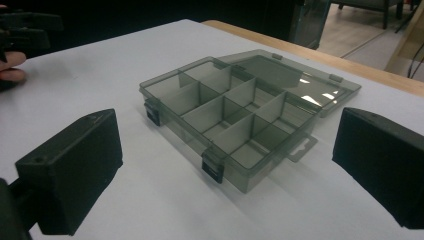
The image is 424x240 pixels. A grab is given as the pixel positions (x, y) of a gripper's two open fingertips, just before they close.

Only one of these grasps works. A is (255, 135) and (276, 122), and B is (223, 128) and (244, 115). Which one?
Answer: B

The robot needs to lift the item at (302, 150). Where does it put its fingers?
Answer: [[286, 128], [325, 147]]

